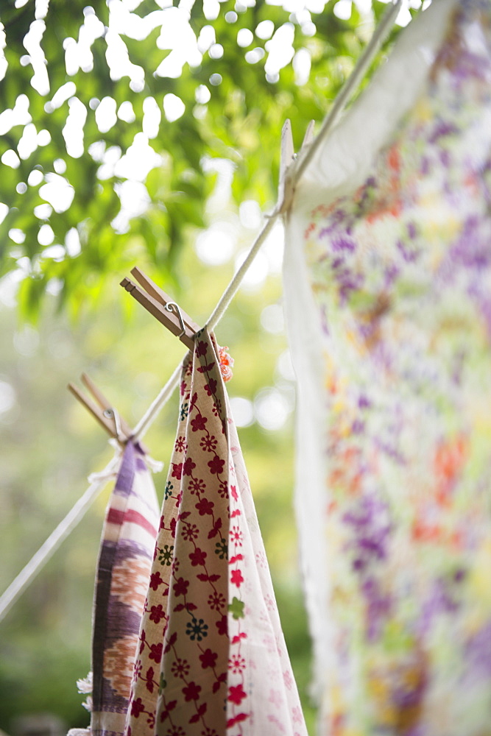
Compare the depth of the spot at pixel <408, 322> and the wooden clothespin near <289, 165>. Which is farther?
The wooden clothespin near <289, 165>.

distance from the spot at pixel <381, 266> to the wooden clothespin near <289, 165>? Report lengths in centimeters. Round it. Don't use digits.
Thirteen centimetres.

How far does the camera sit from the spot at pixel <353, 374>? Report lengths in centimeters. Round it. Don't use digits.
Fifty-two centimetres.

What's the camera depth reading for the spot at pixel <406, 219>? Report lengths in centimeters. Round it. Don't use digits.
Fifty-three centimetres.

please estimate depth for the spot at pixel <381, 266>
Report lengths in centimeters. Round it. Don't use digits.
Fifty-three centimetres.

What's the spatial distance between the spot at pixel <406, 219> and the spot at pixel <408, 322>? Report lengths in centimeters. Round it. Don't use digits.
Eight centimetres.

